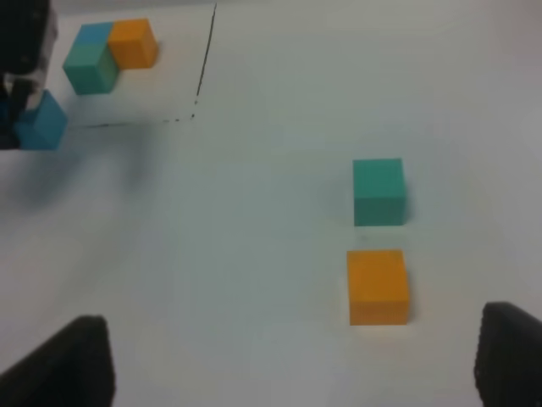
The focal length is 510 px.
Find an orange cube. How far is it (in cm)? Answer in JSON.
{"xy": [378, 287], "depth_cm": 34.8}
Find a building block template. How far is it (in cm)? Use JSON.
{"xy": [102, 52], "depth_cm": 53.3}
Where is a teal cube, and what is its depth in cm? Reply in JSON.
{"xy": [379, 192], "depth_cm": 39.2}
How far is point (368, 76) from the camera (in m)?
0.529
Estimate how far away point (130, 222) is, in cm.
44.6
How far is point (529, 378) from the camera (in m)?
0.098
